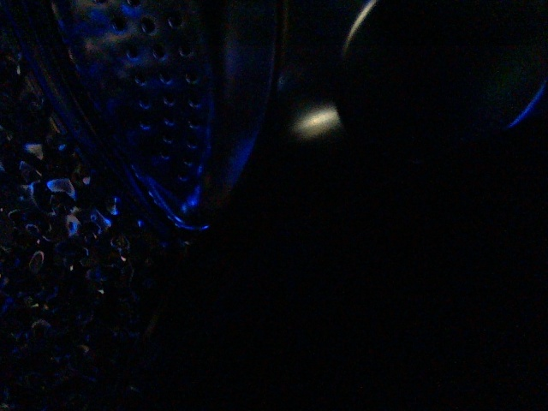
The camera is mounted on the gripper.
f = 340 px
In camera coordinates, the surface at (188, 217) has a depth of 316mm.
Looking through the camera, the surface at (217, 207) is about 312mm away.
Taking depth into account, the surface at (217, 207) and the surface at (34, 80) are 164mm apart.
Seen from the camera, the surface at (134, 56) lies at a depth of 250mm.
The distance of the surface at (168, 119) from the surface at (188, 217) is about 90mm.
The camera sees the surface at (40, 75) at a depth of 239mm.
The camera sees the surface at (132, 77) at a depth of 257mm.
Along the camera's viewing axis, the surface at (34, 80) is 237mm out.
